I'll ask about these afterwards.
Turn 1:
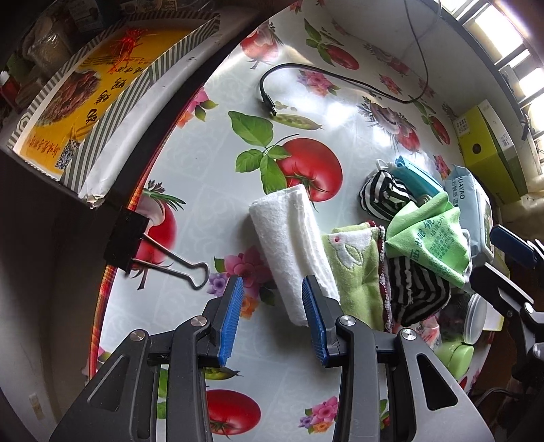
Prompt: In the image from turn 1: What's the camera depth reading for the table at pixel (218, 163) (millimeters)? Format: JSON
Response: {"value_mm": 173}

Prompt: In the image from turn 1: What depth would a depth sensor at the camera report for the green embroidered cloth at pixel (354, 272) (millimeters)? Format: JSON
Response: {"value_mm": 145}

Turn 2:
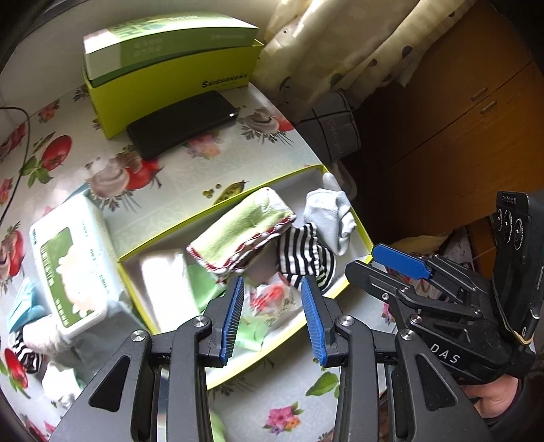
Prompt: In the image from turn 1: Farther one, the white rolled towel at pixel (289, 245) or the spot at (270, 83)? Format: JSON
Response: {"value": "spot at (270, 83)"}

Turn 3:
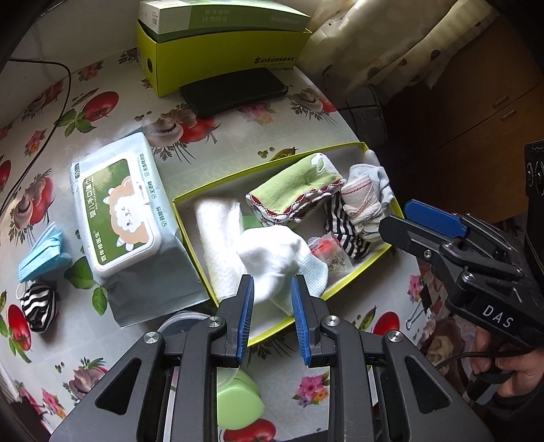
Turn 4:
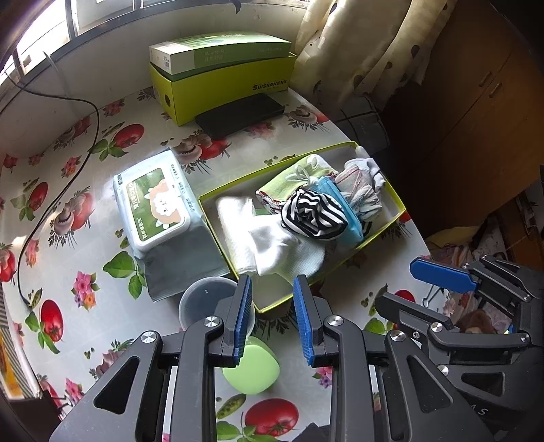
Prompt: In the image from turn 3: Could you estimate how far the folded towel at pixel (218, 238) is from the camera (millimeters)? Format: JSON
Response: {"value_mm": 185}

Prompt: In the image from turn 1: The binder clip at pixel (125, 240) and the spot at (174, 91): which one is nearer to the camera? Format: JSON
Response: {"value": "binder clip at pixel (125, 240)"}

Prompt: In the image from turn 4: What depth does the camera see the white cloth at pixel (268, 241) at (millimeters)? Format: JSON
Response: {"value_mm": 215}

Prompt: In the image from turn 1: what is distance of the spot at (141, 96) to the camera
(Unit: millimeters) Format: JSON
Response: {"value_mm": 172}

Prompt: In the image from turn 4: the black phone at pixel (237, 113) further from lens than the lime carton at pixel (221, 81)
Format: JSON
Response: {"value": true}

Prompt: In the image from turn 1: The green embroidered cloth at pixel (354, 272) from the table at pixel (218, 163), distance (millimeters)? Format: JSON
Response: {"value_mm": 143}

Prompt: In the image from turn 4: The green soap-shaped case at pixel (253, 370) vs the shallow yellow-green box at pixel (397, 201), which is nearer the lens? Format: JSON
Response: {"value": "green soap-shaped case"}

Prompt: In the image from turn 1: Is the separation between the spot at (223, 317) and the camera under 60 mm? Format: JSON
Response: {"value": false}

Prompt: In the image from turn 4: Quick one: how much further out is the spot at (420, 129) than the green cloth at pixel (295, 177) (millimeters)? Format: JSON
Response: {"value_mm": 397}

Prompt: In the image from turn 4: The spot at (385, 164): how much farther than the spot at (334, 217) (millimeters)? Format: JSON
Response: {"value_mm": 657}

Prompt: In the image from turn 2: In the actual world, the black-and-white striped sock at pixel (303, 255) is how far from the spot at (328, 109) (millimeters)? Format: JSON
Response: {"value_mm": 561}

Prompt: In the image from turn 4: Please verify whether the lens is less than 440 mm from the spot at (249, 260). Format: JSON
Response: {"value": true}

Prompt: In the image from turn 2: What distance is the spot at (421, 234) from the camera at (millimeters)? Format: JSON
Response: {"value_mm": 829}

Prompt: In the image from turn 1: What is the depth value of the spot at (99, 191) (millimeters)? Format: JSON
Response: {"value_mm": 153}

